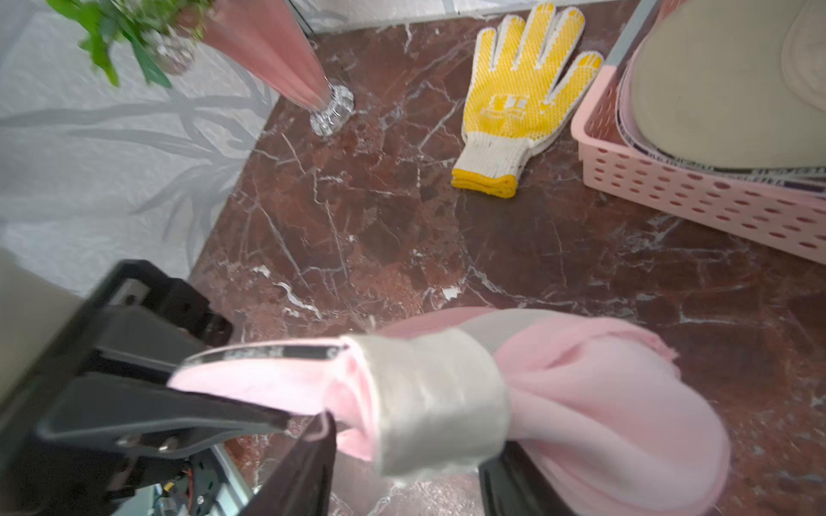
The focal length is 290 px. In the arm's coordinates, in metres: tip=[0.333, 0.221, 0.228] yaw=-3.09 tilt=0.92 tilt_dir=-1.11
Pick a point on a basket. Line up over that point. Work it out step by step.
Basket: at (747, 207)
Spot straight below the gripper: (511, 393)
Error right in the image ≈ 0.174 m
Error up in the image ≈ 0.117 m
Image right, in the arm's axes = (cos(yaw), sin(yaw)) = (cos(-3.09), sin(-3.09)) = (-0.999, -0.052)
Image up, in the arm's axes = (-sin(yaw), cos(yaw)) = (0.052, -0.999)
Move = error right × image right + error up × image up = 0.174 × (-0.999, -0.052) + 0.117 × (0.052, -0.999) = (-0.168, -0.126) m
Goal = tip + move = (0.333, 0.221) + (-0.168, -0.126) = (0.165, 0.095) m
Length of the move = √((-0.168)² + (-0.126)²) = 0.210 m
Lined up before moving (within 0.02 m)? 0.210 ≥ 0.02, so no
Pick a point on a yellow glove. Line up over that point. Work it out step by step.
Yellow glove: at (520, 104)
Spot straight below the gripper: (511, 393)
Error right in the image ≈ 0.047 m
Error up in the image ≈ 0.295 m
Image right, in the arm's axes = (cos(yaw), sin(yaw)) = (cos(-3.09), sin(-3.09)) = (-0.999, -0.052)
Image up, in the arm's axes = (-sin(yaw), cos(yaw)) = (0.052, -0.999)
Move = error right × image right + error up × image up = 0.047 × (-0.999, -0.052) + 0.295 × (0.052, -0.999) = (-0.032, -0.297) m
Goal = tip + move = (0.333, 0.221) + (-0.032, -0.297) = (0.301, -0.076) m
Length of the move = √((-0.032)² + (-0.297)²) = 0.299 m
Lined up before moving (within 0.02 m)? 0.299 ≥ 0.02, so no
